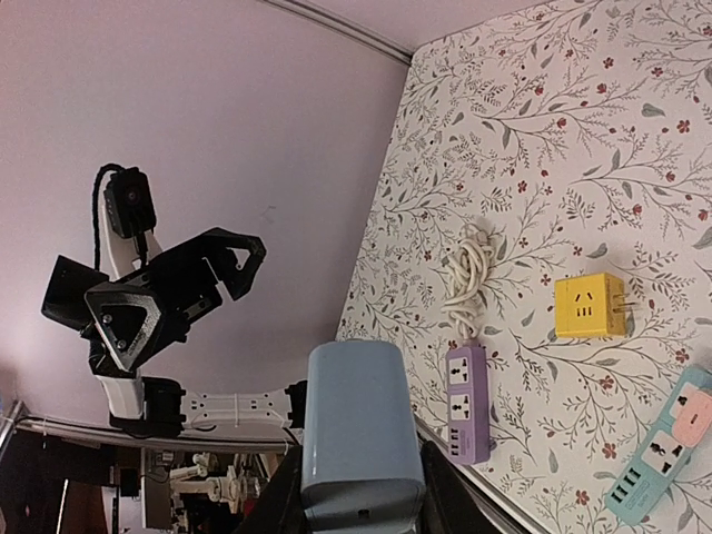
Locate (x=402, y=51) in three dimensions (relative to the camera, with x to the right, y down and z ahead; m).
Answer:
(0.104, -0.504, 0.799)

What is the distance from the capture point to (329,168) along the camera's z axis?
0.813 metres

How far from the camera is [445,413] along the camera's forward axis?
0.524 meters

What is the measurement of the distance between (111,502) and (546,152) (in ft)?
15.537

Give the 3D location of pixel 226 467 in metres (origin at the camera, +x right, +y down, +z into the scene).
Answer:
(-0.534, 0.821, 1.328)

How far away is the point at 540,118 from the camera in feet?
1.518

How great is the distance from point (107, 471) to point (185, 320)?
2.860ft

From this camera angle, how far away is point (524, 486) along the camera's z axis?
378mm

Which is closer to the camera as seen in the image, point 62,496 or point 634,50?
point 634,50

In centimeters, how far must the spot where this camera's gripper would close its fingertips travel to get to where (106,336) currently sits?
22.8

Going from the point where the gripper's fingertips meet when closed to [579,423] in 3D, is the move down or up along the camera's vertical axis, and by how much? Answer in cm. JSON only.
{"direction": "down", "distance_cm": 12.1}

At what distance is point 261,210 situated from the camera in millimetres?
768

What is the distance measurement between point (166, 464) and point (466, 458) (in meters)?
0.960

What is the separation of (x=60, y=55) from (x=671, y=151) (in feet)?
3.184

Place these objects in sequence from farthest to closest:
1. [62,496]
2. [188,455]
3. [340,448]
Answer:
[62,496], [188,455], [340,448]

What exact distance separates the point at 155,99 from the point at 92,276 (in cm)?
47.7

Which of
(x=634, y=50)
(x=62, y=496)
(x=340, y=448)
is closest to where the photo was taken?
(x=340, y=448)

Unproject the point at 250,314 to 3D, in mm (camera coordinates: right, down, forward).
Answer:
(-235, 108, 808)

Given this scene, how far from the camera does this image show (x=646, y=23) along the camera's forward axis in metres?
0.311

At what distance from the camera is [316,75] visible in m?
0.749

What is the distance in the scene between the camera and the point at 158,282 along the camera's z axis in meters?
0.286

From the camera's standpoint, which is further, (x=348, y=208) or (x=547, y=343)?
(x=348, y=208)

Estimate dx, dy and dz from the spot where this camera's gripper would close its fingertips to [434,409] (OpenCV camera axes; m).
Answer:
(0.115, 0.168, 0.451)

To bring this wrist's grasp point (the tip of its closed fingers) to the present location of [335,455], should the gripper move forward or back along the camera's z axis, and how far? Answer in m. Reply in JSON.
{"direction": "back", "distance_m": 0.020}

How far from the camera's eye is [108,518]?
9.083 ft

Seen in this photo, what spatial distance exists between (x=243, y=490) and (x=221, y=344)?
776 millimetres

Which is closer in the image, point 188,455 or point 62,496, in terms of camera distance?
point 188,455
